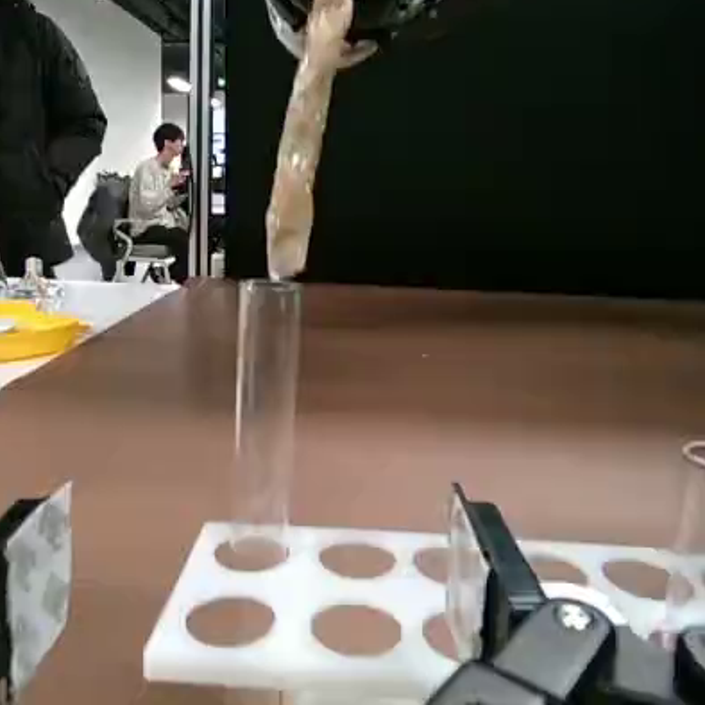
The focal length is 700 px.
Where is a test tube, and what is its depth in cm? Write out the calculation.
Pixel: (267, 306)
Edge pixels: (261, 554), (270, 281)
Size in the image = sqrt((270 - 261)**2 + (554 - 281)**2) = 273 px
Physical size ~ 8.6 cm
Distance = focal length * physical size / size in the image = 700 * 8.6 / 273 = 22.1 cm
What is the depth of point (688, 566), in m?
0.168
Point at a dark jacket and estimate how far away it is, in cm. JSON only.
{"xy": [40, 131], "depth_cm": 138.7}
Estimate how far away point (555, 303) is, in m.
1.240
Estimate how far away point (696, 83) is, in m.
1.250
